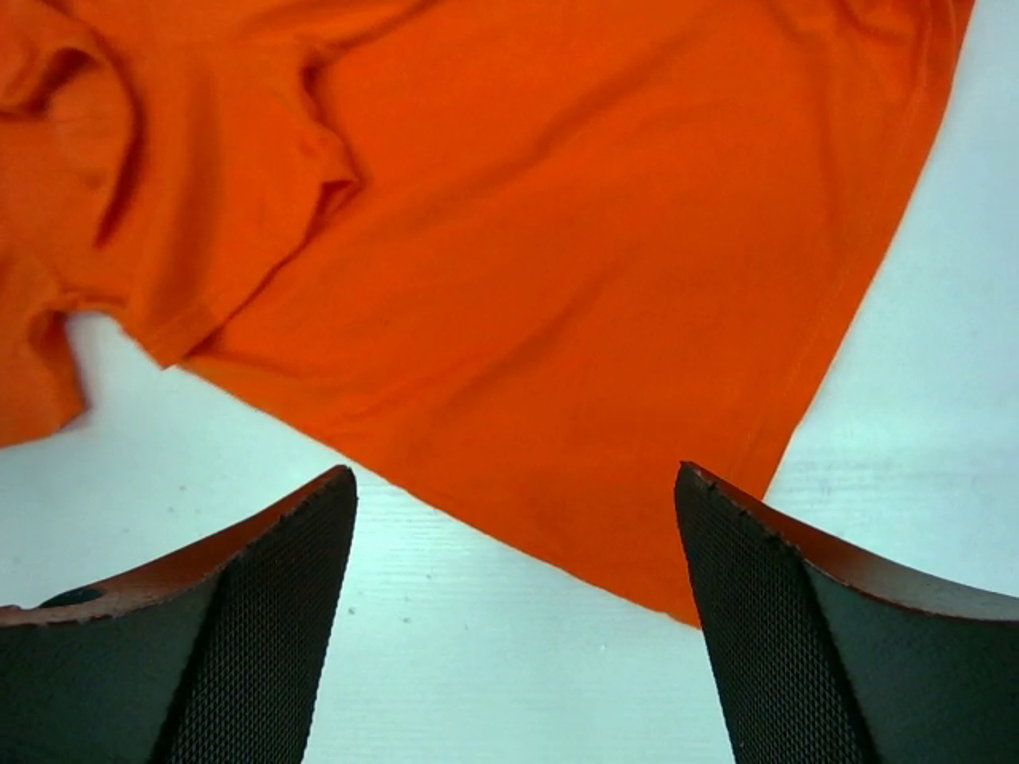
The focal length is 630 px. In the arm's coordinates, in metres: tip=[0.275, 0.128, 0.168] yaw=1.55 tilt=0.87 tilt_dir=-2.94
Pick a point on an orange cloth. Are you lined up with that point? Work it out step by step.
Orange cloth: pixel (550, 250)
Going straight down, the gripper lands at: (603, 419)
Error right in the picture ≈ -0.026 m
Error up in the picture ≈ 0.081 m
Picture right, in the arm's axes = (cos(yaw), sin(yaw)) = (cos(1.55), sin(1.55)) = (0.021, 1.000)
Picture up, in the arm's axes = (-sin(yaw), cos(yaw)) = (-1.000, 0.021)
Move = error right × picture right + error up × picture up = -0.026 × (0.021, 1.000) + 0.081 × (-1.000, 0.021) = (-0.082, -0.024) m
Target = tip + move = (0.275, 0.128) + (-0.082, -0.024) = (0.193, 0.104) m
Length of the move = √((-0.082)² + (-0.024)²) = 0.085 m
Lined up (within 0.02 m)? 0.085 ≥ 0.02, so no
